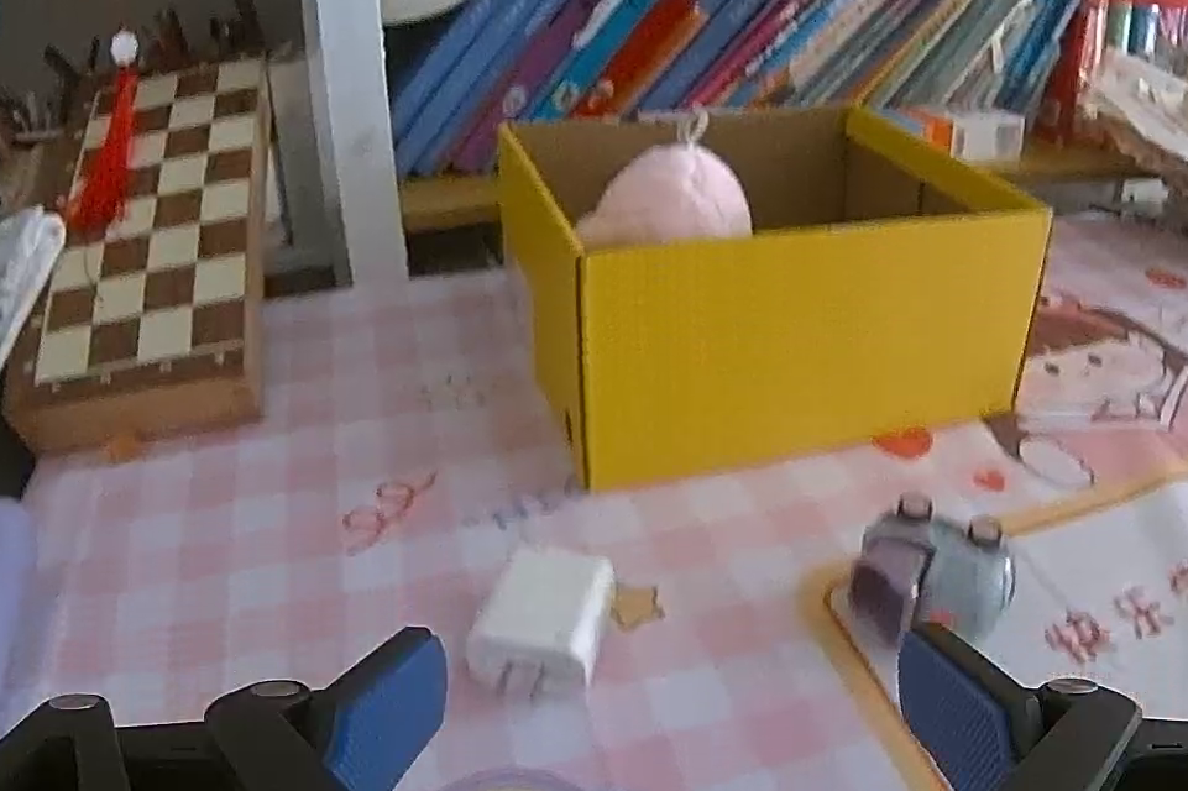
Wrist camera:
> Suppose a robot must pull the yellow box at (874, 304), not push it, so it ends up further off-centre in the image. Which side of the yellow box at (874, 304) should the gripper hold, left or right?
right
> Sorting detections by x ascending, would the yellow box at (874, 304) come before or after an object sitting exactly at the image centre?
after
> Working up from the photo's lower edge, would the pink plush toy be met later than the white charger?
yes
